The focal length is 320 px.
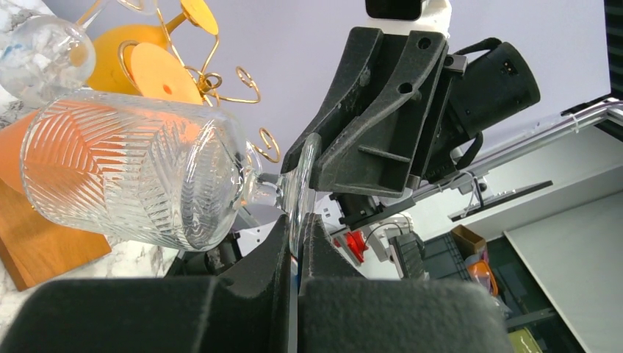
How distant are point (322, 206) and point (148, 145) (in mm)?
467

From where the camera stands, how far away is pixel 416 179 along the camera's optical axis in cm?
21.1

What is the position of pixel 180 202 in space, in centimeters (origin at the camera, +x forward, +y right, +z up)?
(11.7, -4.9, -0.8)

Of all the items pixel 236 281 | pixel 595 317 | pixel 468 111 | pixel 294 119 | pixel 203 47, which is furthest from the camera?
pixel 595 317

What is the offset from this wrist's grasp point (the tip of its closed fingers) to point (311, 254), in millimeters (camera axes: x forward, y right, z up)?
(-55, 6, -3)

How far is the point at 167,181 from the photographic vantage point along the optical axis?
0.117 m

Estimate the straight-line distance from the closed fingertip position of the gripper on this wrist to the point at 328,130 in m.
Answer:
0.053

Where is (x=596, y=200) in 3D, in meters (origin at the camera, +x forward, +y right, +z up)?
(2.850, 2.559, -0.182)

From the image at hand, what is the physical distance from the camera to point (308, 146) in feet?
0.492

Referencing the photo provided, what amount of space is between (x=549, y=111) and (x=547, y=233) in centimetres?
282.1

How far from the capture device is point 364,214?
1.860 feet

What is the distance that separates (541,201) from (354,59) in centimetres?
335.5

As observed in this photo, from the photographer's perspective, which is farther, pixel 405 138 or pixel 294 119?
pixel 294 119

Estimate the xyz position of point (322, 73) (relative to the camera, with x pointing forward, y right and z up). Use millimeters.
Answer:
(728, 18, 243)

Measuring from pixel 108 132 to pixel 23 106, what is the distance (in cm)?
54.1

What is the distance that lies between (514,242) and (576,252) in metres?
0.469

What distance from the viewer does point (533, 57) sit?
688 millimetres

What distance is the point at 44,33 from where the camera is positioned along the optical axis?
319 millimetres

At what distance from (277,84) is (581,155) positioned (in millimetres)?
3163

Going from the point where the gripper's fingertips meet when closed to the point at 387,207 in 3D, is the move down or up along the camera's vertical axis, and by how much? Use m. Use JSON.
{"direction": "down", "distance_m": 0.029}

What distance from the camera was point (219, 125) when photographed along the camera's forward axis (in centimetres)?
13.3

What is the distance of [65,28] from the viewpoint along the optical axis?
32.3 centimetres

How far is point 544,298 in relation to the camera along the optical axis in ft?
9.200

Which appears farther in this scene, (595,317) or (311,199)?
(595,317)

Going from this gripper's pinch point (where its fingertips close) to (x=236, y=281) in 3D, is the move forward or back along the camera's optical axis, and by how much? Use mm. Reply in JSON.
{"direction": "back", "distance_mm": 76}

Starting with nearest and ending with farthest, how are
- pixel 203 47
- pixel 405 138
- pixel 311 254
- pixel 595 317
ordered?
1. pixel 311 254
2. pixel 405 138
3. pixel 203 47
4. pixel 595 317

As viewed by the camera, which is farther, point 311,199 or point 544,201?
point 544,201
